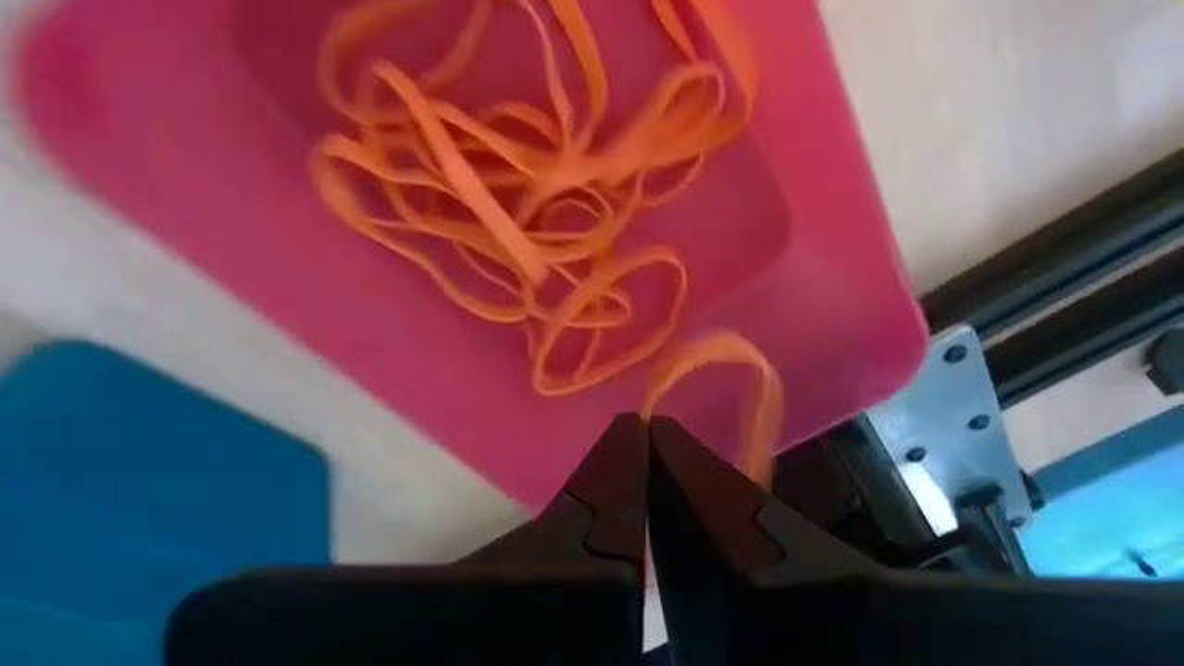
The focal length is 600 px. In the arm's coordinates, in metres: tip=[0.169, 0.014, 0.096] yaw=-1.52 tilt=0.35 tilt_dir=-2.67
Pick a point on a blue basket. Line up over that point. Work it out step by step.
Blue basket: pixel (128, 461)
Where the gripper would land: (581, 200)
Gap right in the picture ≈ -0.145 m
Gap up in the picture ≈ -0.061 m
Picture right, in the arm's axes = (cos(yaw), sin(yaw)) = (cos(-1.52), sin(-1.52)) = (0.051, -0.999)
Picture up, in the arm's axes = (-sin(yaw), cos(yaw)) = (0.999, 0.051)
Move = gap right × picture right + gap up × picture up = -0.145 × (0.051, -0.999) + (-0.061) × (0.999, 0.051) = (-0.068, 0.142) m
New position = tip + move = (0.169, 0.014) + (-0.068, 0.142) = (0.101, 0.156) m
Length of the move = √((-0.068)² + 0.142²) = 0.157 m
Lined up before moving (within 0.02 m)? 0.157 ≥ 0.02, so no
